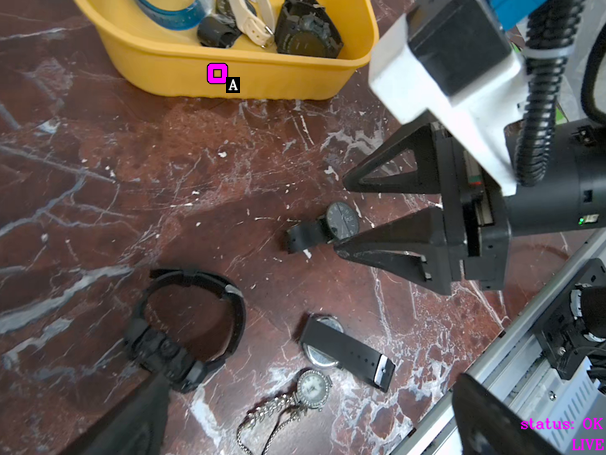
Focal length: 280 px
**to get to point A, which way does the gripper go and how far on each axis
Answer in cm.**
left 7.6 centimetres, then up 9.2 centimetres, then forward 19.1 centimetres

